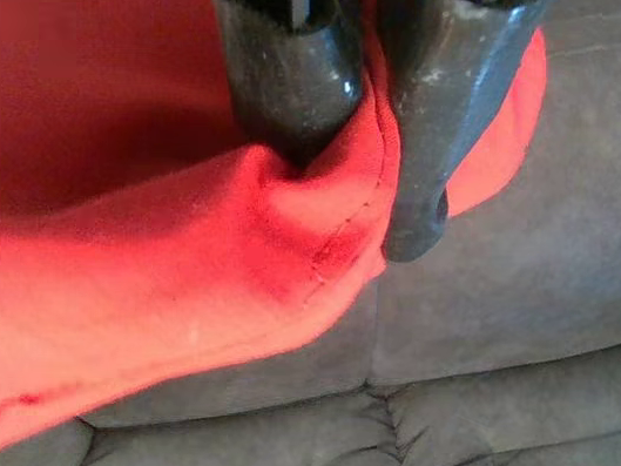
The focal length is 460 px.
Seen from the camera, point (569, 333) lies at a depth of 69 centimetres.
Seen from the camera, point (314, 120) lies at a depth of 6 centimetres.
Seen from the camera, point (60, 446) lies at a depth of 67 centimetres.
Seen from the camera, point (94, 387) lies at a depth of 6 centimetres.
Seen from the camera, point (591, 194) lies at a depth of 48 centimetres.
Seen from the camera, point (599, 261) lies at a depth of 55 centimetres.
